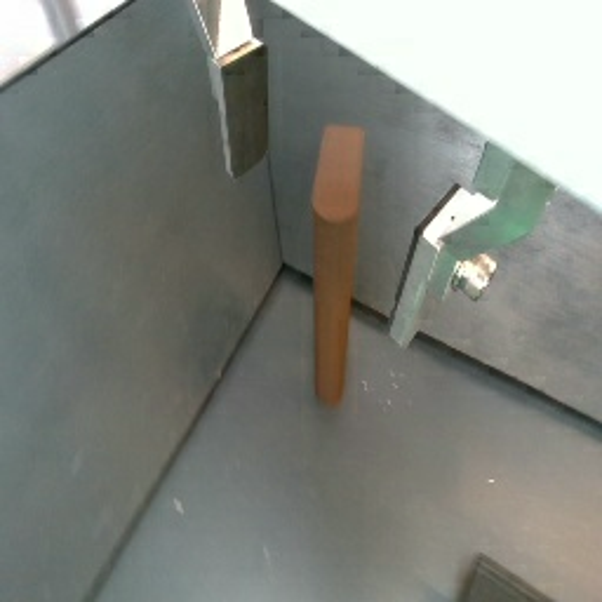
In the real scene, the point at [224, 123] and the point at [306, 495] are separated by 0.201 meters, point to point.
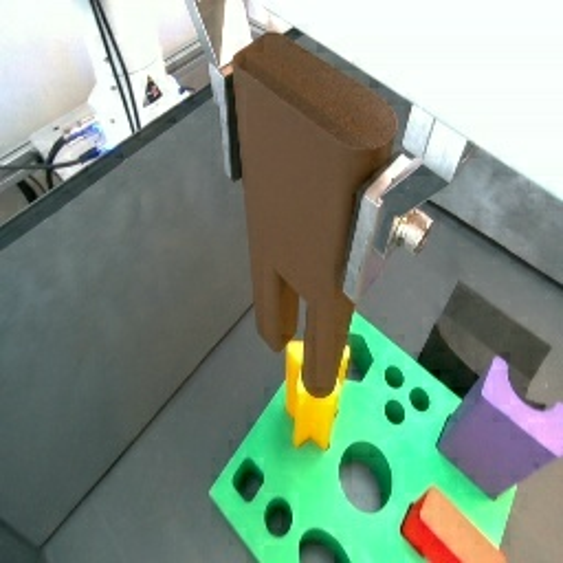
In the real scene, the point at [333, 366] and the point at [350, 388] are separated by 0.194 meters, point to point.
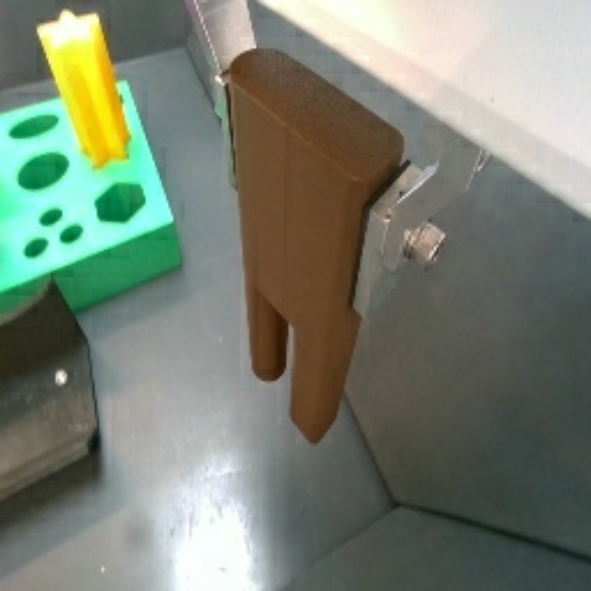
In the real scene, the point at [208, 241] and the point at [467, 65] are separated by 0.370 meters, point to point.
